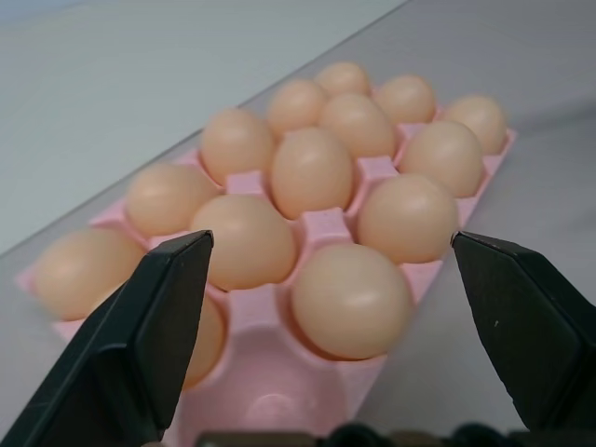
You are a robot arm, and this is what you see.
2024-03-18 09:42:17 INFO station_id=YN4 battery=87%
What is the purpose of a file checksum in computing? A file checksum is used to verify that the data has not been altered or corrupted.
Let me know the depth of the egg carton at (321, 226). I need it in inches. It's roughly 5.8 inches from the lens.
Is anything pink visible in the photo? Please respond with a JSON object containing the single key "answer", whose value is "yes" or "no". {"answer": "yes"}
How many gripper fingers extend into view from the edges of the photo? Two gripper fingers
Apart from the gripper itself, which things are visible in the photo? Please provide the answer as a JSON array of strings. ["eggs", "egg carton", "flat grey surface"]
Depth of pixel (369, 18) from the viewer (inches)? Around 16.9 inches.
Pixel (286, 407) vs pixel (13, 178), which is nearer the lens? Looks like pixel (286, 407).
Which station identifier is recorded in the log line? The recorded station identifier is YN4.
